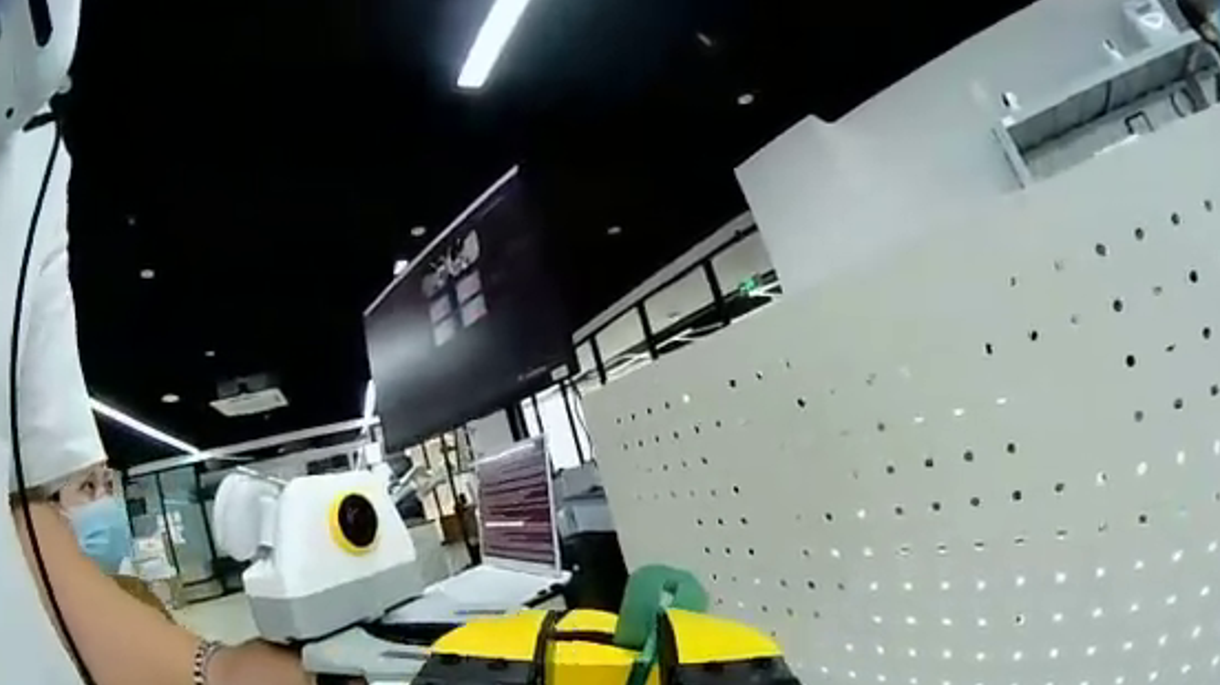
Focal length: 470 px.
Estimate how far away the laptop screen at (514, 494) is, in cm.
91.1
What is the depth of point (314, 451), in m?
5.19
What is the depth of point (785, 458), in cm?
29.7
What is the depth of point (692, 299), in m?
4.27
